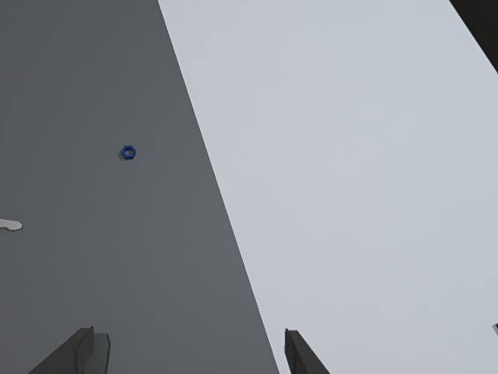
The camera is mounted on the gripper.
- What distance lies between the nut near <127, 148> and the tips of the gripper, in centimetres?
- Roughly 16.9 cm
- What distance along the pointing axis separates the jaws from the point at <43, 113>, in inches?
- Roughly 5.9 in
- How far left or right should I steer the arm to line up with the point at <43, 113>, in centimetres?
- 12.5 cm left
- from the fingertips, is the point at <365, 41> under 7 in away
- No
